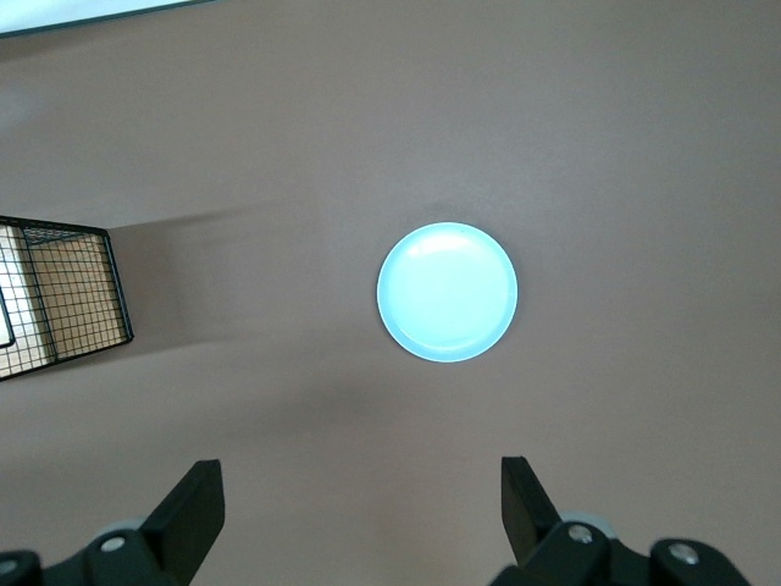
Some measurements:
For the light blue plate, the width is 18.4 cm.
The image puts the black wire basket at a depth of 56.3 cm.
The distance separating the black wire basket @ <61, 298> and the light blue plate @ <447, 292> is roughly 47.6 cm.
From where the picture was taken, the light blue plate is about 63.1 cm away.
